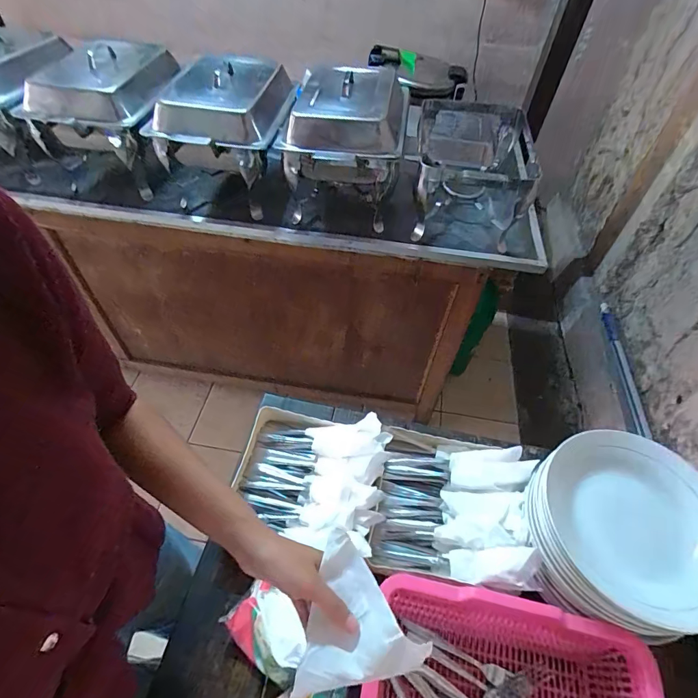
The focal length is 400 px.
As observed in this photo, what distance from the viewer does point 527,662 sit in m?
0.518

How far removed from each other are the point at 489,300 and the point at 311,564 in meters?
1.535

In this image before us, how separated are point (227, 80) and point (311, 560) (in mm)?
945

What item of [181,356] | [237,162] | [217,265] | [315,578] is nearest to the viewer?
[315,578]

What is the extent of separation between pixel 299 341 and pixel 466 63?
1574 mm

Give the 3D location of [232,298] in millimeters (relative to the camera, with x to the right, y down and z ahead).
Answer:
(-332, -145, 1149)

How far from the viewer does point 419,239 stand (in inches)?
36.42

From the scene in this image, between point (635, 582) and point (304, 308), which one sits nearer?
point (635, 582)

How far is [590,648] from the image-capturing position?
0.493 metres

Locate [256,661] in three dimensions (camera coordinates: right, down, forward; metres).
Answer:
(-0.114, 0.387, 0.501)

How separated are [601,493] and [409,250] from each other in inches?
23.79

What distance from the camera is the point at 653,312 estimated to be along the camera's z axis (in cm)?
142.6

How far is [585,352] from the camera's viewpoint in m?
1.671

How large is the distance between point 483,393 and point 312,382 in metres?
0.735

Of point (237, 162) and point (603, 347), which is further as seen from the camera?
point (603, 347)

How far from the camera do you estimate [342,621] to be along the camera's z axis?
36.0cm

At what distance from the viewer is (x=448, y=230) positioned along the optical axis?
96.3cm

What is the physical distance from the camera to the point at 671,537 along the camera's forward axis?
1.595ft

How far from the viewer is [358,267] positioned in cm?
100.1

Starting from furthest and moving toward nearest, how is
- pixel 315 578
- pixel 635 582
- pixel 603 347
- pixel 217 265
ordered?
1. pixel 603 347
2. pixel 217 265
3. pixel 635 582
4. pixel 315 578

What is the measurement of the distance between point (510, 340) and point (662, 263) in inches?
24.70

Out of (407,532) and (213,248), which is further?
(213,248)

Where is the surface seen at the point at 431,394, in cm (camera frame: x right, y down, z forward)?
(27.4, 15.1, 134.1)
